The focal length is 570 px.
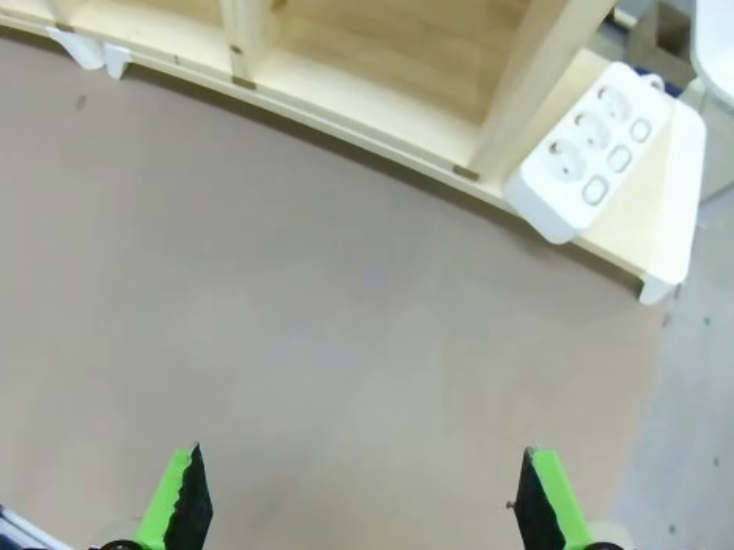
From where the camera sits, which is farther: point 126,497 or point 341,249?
point 341,249

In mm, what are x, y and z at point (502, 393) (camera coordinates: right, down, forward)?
(113, 97, 460)

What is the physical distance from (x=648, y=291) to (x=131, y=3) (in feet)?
1.736

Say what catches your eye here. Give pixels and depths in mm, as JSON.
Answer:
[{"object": "power strip", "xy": [599, 151], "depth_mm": 425}]

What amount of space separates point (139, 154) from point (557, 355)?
1.343 feet

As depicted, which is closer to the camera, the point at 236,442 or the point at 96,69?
the point at 236,442

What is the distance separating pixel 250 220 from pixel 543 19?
11.08 inches

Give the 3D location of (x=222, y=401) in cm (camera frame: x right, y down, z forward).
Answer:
(-11.3, 9.9, 43.1)

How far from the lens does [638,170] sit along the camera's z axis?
470 mm

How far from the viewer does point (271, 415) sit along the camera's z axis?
43.3cm

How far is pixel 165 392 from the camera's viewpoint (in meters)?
0.428

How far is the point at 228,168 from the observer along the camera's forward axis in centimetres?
48.3

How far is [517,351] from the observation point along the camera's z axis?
1.544 ft

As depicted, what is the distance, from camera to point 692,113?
1.634 ft

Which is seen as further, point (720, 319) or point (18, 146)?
point (720, 319)

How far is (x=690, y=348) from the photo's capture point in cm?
144.3

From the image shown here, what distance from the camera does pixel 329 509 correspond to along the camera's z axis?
0.419 metres

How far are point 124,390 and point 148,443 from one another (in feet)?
0.155
